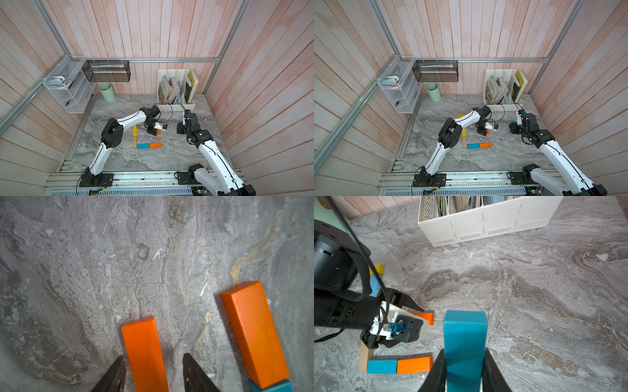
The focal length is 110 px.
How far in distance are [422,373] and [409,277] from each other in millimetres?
261

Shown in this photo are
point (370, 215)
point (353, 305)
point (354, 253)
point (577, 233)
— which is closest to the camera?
point (354, 253)

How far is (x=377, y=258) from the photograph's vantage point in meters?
0.42

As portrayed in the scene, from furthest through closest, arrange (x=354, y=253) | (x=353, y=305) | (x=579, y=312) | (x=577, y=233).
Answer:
(x=577, y=233), (x=579, y=312), (x=353, y=305), (x=354, y=253)

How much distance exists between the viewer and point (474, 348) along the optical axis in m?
0.07

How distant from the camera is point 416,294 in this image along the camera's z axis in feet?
1.10

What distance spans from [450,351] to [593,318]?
311mm

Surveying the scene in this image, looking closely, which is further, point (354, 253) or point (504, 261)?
point (504, 261)

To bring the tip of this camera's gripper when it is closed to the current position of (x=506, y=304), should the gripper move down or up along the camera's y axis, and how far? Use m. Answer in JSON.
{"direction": "up", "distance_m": 0.024}

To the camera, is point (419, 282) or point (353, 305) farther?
point (419, 282)

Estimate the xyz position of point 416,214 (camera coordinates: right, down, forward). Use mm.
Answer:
(-188, -286, 430)

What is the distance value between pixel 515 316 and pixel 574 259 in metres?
0.19

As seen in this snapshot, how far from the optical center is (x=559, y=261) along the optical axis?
26.6 centimetres

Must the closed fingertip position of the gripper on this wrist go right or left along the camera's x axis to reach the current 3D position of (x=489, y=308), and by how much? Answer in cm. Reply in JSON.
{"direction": "right", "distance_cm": 6.2}

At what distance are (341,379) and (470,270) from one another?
476 mm

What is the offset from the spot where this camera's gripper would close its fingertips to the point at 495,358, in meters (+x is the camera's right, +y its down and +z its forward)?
(0.068, 0.086, 0.150)

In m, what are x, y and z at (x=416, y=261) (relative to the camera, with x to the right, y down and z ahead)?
(-0.162, -0.096, 0.368)

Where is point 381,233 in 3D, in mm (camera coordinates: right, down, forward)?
(-341, -228, 451)

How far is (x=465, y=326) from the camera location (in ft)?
0.23

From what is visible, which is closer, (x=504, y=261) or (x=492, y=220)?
(x=492, y=220)

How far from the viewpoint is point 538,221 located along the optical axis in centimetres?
27.6

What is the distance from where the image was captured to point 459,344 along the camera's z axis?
0.245ft

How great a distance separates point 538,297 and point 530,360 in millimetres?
129

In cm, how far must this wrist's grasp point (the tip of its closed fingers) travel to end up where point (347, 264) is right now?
18.4

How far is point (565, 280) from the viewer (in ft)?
0.83

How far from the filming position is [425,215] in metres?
0.32

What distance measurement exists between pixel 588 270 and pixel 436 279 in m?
0.38
